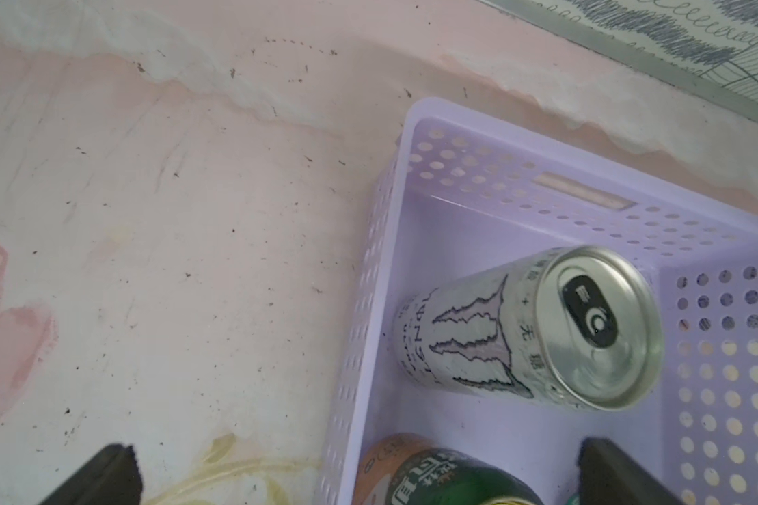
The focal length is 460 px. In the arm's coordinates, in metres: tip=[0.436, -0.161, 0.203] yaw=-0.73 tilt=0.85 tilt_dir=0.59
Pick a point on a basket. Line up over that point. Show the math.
Basket: pixel (486, 194)
Where the gripper would land: (269, 416)
Error right in the picture ≈ 0.133 m
Error up in the picture ≈ 0.130 m
Picture right, in the arm's axes = (cos(yaw), sin(yaw)) = (cos(-0.73), sin(-0.73)) = (0.745, -0.667)
Picture up, in the arm's axes = (-sin(yaw), cos(yaw)) = (0.667, 0.745)
Move = error right * picture right + error up * picture up = 0.133 * (0.745, -0.667) + 0.130 * (0.667, 0.745) = (0.186, 0.008) m
New position = tip + move = (0.436, -0.161) + (0.186, 0.008) = (0.622, -0.153) m
Length of the move = sqrt(0.186^2 + 0.008^2) = 0.186 m
Lined up before the move (within 0.02 m)? 0.186 >= 0.02, so no
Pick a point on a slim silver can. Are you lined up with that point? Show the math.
Slim silver can: pixel (545, 328)
Where the gripper would land: (269, 416)
Error right in the picture ≈ 0.078 m
Error up in the picture ≈ 0.032 m
Picture right, in the arm's axes = (cos(yaw), sin(yaw)) = (cos(-0.73), sin(-0.73)) = (0.745, -0.667)
Picture up, in the arm's axes = (-sin(yaw), cos(yaw)) = (0.667, 0.745)
Move = error right * picture right + error up * picture up = 0.078 * (0.745, -0.667) + 0.032 * (0.667, 0.745) = (0.079, -0.028) m
New position = tip + move = (0.436, -0.161) + (0.079, -0.028) = (0.515, -0.189) m
Length of the move = sqrt(0.079^2 + (-0.028)^2) = 0.084 m
Lined up (within 0.02 m)? 0.084 >= 0.02, so no
